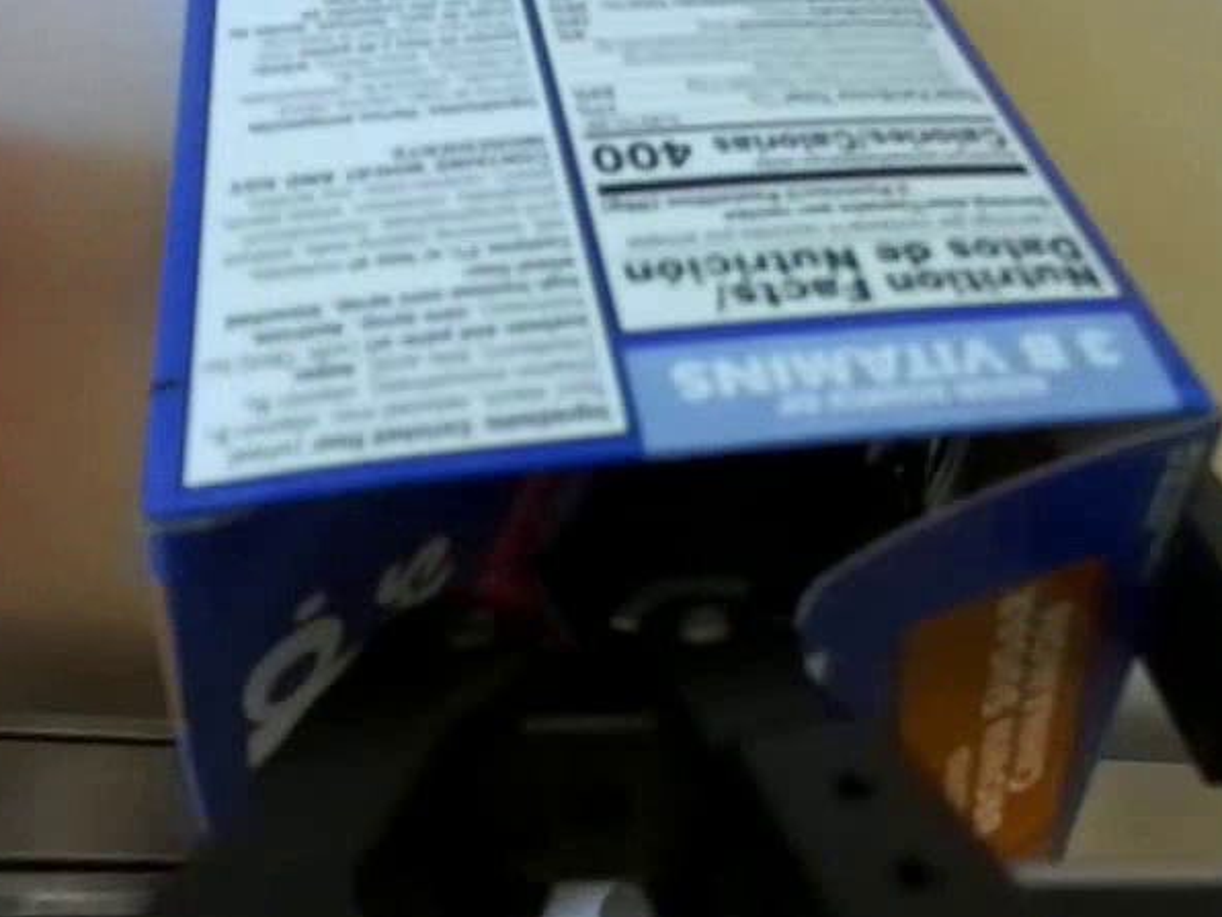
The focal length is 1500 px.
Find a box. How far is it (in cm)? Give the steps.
Pixel: (636, 251)
Edges: (160, 313), (1178, 352)
Size in the image = √((1178 − 160)² + (352 − 313)²) = 1019 px
Physical size ≈ 8.9 cm
Depth = focal length × physical size ÷ size in the image = 1500 × 8.9 ÷ 1019 = 13.1 cm
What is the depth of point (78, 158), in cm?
24.6
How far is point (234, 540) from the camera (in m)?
0.11
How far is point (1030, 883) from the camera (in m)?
0.10
